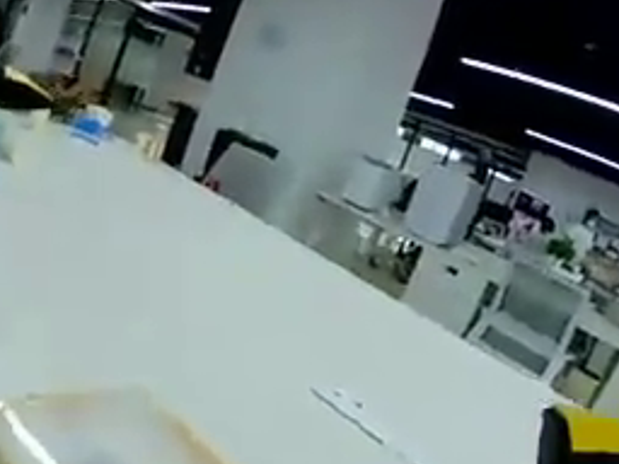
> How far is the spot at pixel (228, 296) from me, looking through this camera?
The depth is 33.9in.
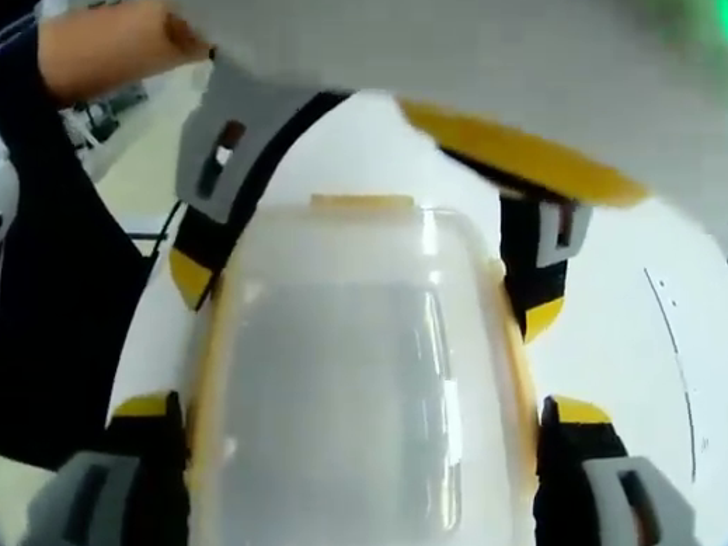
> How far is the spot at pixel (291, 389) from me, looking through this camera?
The depth is 7.0in.
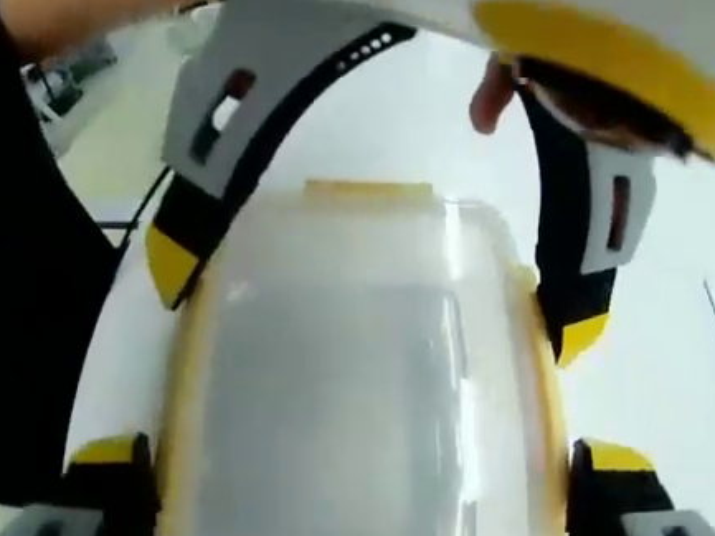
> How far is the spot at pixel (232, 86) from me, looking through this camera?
The depth is 2.8in.
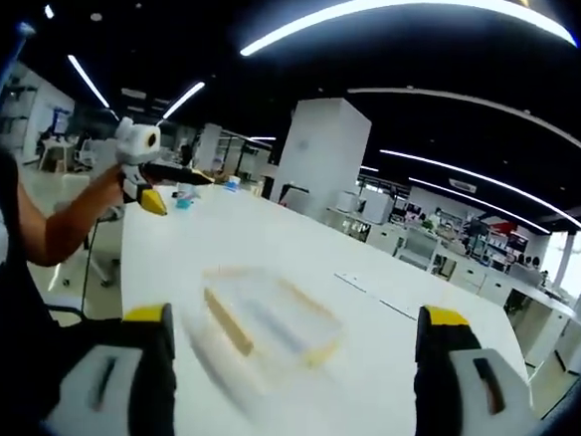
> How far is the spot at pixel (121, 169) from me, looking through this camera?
The depth is 9.5in.
